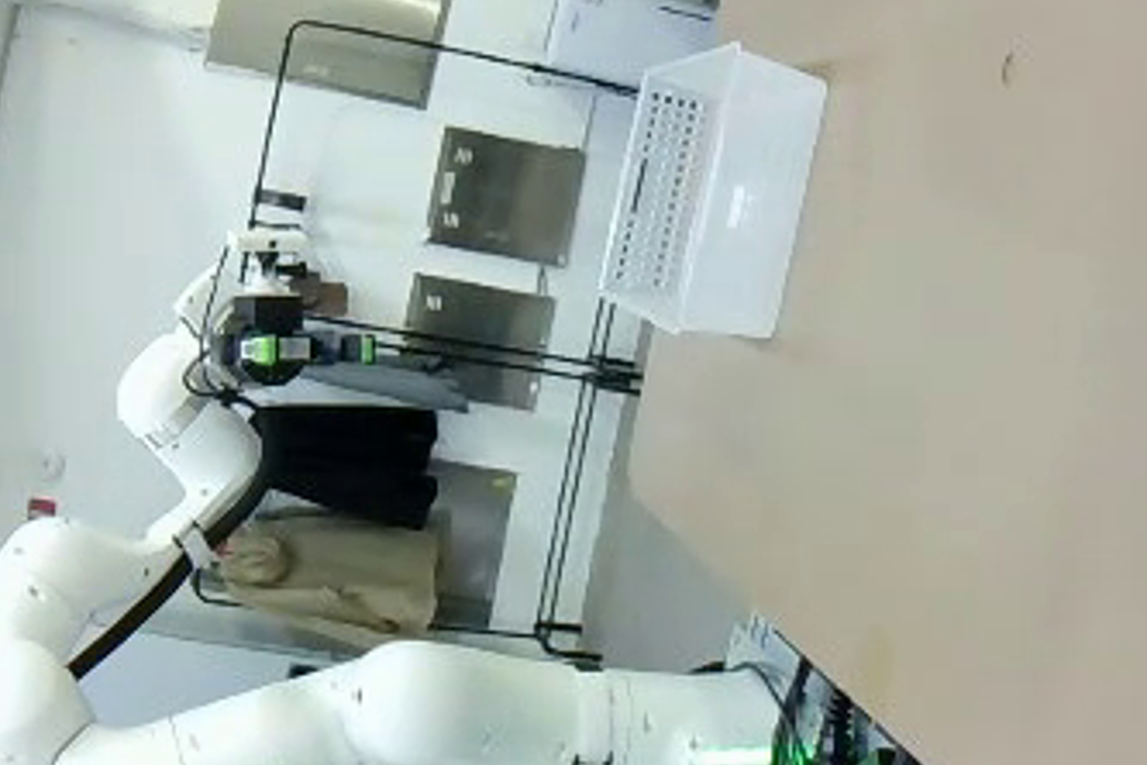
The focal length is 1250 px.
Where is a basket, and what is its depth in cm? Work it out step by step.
Location: (711, 191)
Opposite edges: (680, 334), (742, 51)
Size in the image = sqrt((742 - 680)^2 + (334 - 51)^2) = 290 px
Actual size: about 20.0 cm
Distance = focal length * actual size / size in the image = 1250 * 20.0 / 290 = 86.2 cm
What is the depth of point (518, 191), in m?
4.117
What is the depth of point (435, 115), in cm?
396.6
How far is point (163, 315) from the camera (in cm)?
379.4
